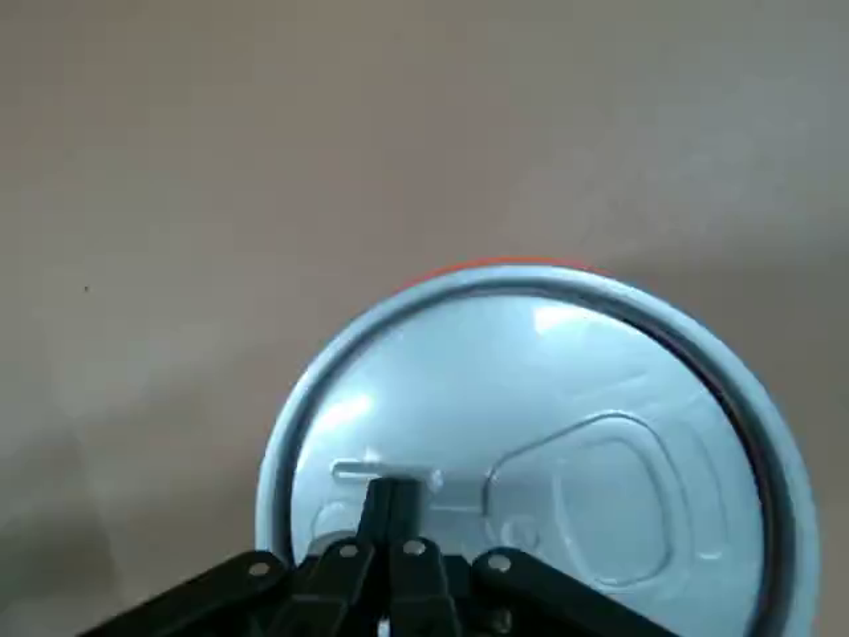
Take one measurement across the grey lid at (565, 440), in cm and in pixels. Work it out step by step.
Physical span ≈ 14.1 cm
Edge pixels: (296, 388), (755, 478)
Span in pixels = √((755 − 296)² + (478 − 388)²) = 468 px
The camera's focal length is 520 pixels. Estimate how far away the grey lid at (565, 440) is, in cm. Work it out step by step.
Depth = focal length × physical span / span in pixels = 520 × 14.1 / 468 = 15.7 cm
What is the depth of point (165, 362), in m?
0.392
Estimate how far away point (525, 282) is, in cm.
15.6
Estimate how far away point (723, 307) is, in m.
0.336
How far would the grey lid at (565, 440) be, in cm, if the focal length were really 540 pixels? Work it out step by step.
Depth = focal length × physical span / span in pixels = 540 × 14.1 / 468 = 16.3 cm
